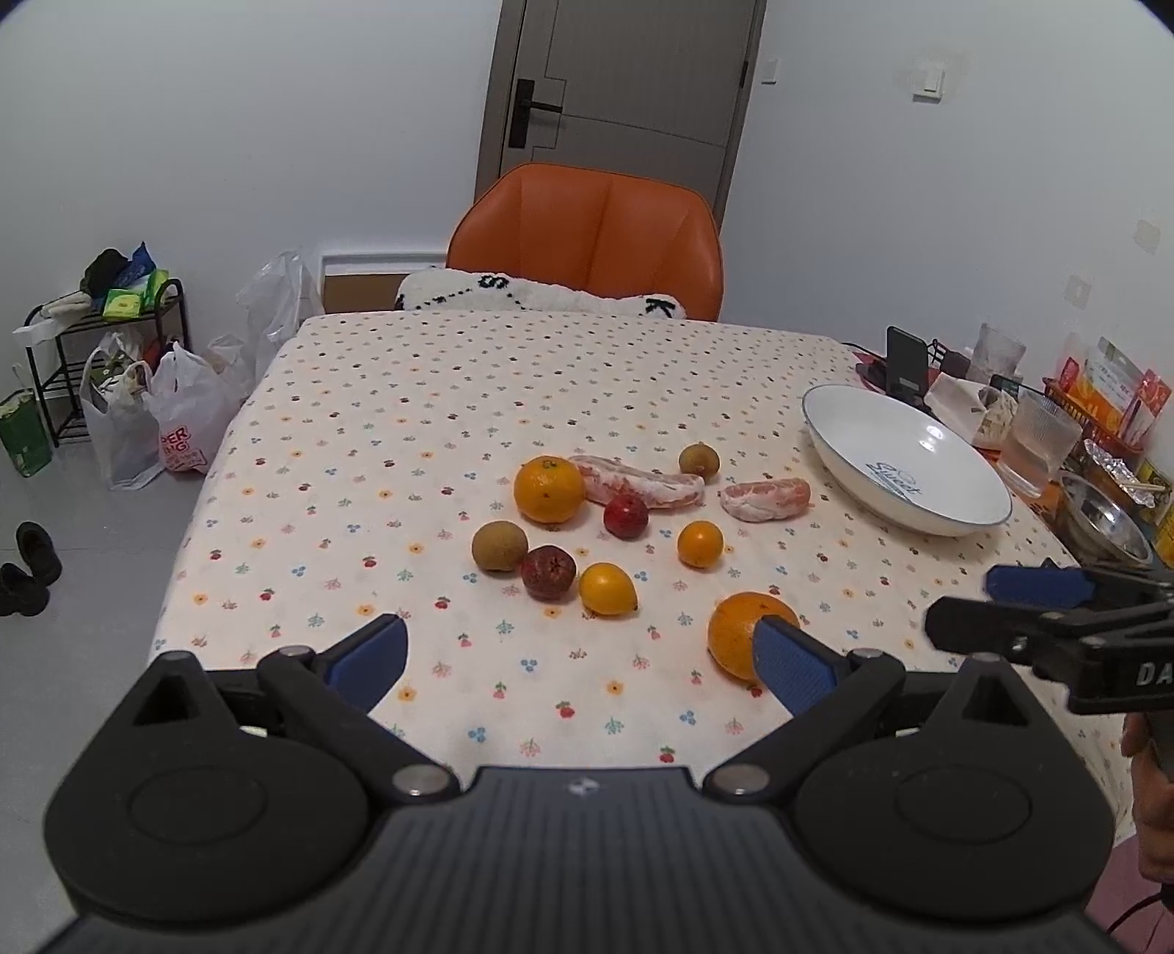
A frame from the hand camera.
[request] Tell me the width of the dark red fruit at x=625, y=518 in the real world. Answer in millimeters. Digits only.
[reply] 25
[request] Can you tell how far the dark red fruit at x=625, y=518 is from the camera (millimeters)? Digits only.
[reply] 301
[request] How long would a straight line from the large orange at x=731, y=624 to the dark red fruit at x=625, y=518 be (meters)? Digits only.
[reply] 0.094
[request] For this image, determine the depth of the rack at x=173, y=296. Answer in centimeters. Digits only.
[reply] 131.0
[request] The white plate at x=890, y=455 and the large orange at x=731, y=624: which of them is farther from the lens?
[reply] white plate
